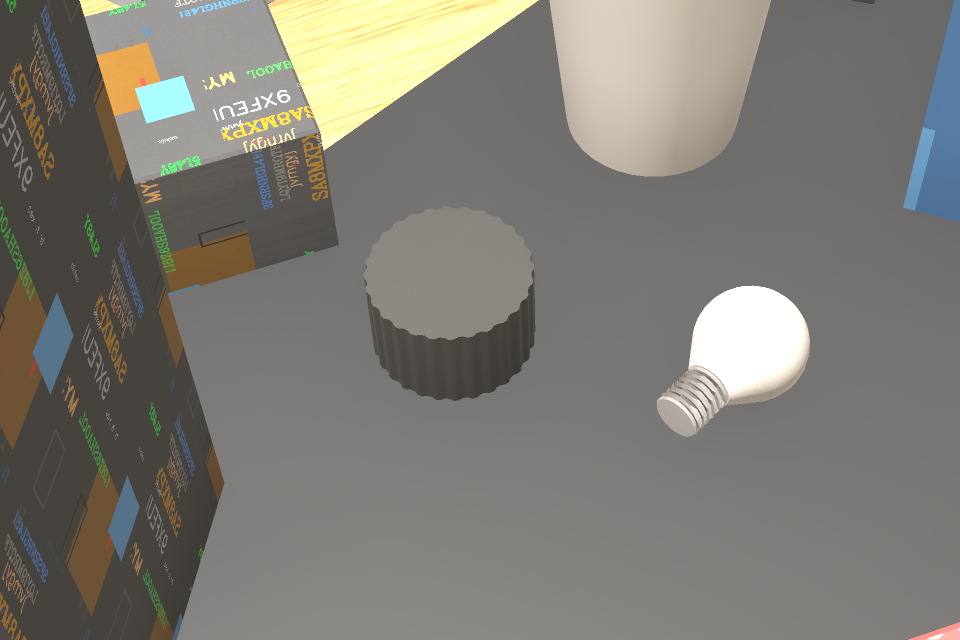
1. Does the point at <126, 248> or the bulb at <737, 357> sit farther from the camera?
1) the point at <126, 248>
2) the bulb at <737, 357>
2
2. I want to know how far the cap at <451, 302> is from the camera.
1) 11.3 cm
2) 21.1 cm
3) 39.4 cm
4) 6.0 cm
3
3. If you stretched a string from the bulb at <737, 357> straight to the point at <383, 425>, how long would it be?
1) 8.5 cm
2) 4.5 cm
1
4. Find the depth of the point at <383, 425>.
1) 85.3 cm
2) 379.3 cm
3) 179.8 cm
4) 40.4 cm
4
